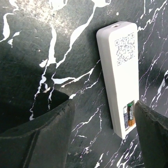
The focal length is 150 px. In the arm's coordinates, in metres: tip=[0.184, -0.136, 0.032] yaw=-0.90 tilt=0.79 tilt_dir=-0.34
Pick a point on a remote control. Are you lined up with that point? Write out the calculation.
Remote control: at (119, 70)
Spot straight below the gripper: (91, 94)
Error right in the image ~ 0.020 m
Error up in the image ~ 0.030 m
Image right, in the arm's axes = (cos(yaw), sin(yaw)) = (cos(-0.90), sin(-0.90)) = (0.622, -0.783)
Image up, in the arm's axes = (-sin(yaw), cos(yaw)) = (0.783, 0.622)
Move = error right * image right + error up * image up = 0.020 * (0.622, -0.783) + 0.030 * (0.783, 0.622) = (0.036, 0.003) m
New position = tip + move = (0.184, -0.136) + (0.036, 0.003) = (0.220, -0.133) m
Length of the move = sqrt(0.036**2 + 0.003**2) = 0.036 m
Lined up (within 0.02 m)? 0.036 >= 0.02, so no
